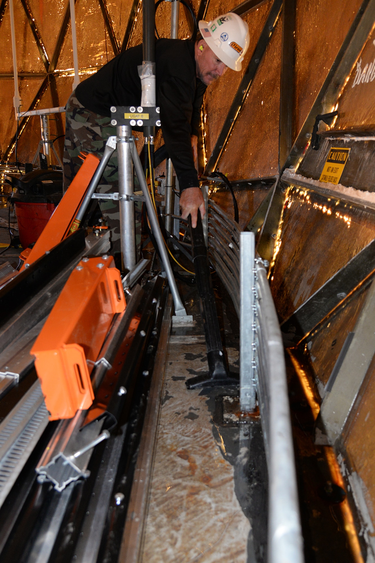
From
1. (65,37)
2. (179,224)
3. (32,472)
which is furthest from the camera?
(65,37)

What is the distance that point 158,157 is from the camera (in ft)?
9.59

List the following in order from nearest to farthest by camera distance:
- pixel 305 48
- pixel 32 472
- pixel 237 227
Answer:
1. pixel 32 472
2. pixel 237 227
3. pixel 305 48

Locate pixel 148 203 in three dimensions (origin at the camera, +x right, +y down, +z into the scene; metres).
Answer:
(-0.22, -0.45, 2.18)

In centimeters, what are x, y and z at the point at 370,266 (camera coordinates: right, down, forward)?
(65, -5, 134)

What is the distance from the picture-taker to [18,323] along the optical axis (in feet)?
4.70

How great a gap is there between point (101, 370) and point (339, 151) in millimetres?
1540

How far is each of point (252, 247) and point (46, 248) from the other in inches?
56.9

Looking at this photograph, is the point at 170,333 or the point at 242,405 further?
the point at 170,333

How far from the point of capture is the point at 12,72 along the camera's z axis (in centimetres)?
801

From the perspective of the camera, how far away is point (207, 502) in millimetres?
1104

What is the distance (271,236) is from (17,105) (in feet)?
17.4

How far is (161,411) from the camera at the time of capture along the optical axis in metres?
1.49

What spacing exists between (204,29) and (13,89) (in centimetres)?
741

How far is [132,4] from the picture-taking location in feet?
21.7

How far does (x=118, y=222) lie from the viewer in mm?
2949

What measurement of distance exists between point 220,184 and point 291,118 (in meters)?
1.33

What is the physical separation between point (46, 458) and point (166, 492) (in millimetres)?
385

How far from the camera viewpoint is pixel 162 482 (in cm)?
117

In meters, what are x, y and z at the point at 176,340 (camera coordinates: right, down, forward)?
(-0.06, 0.32, 2.08)

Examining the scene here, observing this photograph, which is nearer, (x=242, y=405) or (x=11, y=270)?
(x=242, y=405)

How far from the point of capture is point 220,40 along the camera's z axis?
2230mm

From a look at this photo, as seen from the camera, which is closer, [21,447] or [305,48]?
[21,447]
